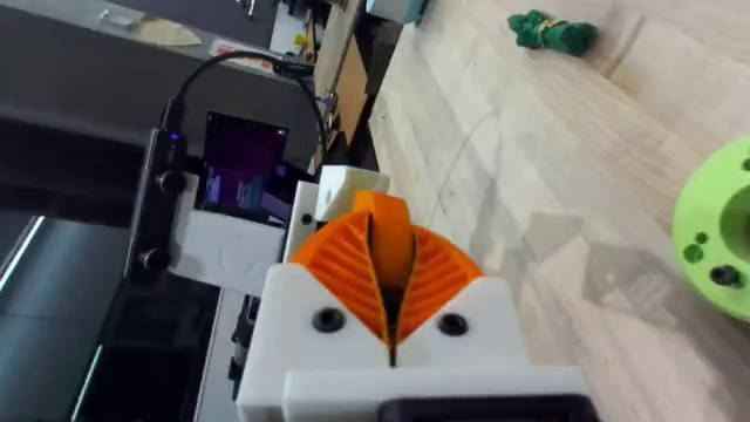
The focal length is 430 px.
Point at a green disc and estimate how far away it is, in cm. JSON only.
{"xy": [711, 211], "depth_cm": 20.9}
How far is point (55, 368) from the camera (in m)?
3.42
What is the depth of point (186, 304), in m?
4.04
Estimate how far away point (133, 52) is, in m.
2.84
